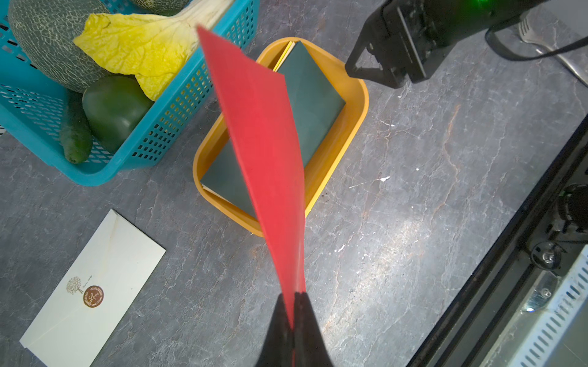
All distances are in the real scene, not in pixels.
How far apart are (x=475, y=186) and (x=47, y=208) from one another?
0.685m

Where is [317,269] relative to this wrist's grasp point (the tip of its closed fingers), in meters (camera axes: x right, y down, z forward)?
(0.039, 0.072, 0.221)

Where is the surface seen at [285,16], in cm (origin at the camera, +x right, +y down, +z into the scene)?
(-1.0, -27.6, 35.9)

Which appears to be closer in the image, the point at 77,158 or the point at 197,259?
the point at 77,158

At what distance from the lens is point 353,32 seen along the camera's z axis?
1.170ft

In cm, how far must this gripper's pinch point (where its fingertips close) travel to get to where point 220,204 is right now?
18.8

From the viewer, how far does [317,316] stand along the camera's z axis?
310mm

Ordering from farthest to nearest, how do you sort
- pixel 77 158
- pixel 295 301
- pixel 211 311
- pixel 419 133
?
pixel 419 133 → pixel 211 311 → pixel 77 158 → pixel 295 301

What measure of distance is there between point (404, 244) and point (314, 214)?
5.76 inches

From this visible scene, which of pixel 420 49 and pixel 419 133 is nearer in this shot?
pixel 420 49

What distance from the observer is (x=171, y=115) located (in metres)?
0.280

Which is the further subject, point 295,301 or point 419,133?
point 419,133

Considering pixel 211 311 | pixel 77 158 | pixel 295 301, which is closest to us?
pixel 295 301

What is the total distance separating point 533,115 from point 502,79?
7.6 centimetres

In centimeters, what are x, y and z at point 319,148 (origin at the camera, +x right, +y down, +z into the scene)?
(4.2, -5.2, 31.4)

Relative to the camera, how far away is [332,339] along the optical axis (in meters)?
0.306

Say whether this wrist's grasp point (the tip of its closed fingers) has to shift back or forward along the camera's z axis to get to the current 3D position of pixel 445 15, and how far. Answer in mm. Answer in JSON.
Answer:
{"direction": "forward", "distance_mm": 69}

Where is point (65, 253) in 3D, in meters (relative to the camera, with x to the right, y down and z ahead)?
(-0.352, 0.099, 0.319)

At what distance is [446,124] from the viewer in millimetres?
341

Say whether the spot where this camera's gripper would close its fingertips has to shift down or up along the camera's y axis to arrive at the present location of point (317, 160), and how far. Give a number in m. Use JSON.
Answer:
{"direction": "up", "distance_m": 0.085}

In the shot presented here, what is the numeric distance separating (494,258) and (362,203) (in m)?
0.220

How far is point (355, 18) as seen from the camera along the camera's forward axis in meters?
0.359

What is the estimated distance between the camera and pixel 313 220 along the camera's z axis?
1.058ft

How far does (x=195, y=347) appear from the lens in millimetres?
304

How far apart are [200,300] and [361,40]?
385 millimetres

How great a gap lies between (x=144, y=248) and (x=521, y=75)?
675mm

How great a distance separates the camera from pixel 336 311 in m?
0.311
